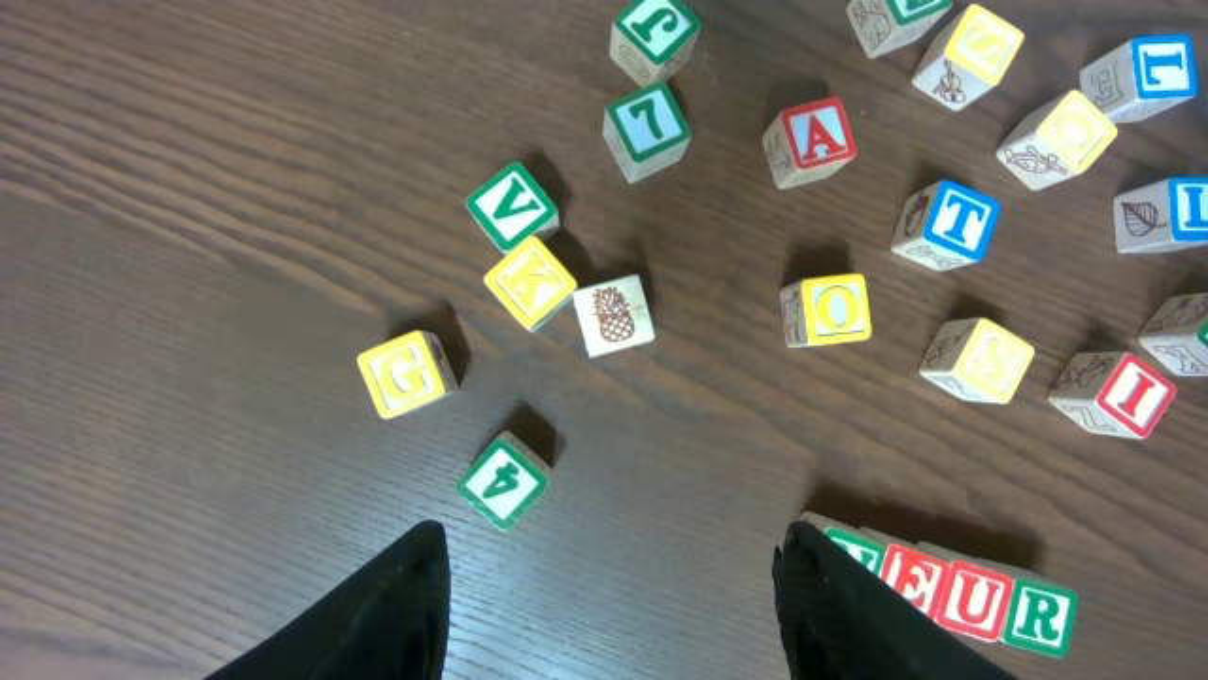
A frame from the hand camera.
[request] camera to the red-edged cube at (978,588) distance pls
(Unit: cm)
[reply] 27.1 cm
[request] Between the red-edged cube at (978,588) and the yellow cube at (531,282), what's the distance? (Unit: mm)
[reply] 241 mm
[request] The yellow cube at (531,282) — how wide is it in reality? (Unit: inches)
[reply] 1.2 in
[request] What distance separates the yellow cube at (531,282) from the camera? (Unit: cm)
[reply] 26.7 cm
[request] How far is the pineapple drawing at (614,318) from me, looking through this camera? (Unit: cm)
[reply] 26.7 cm
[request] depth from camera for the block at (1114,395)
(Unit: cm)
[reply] 27.7 cm
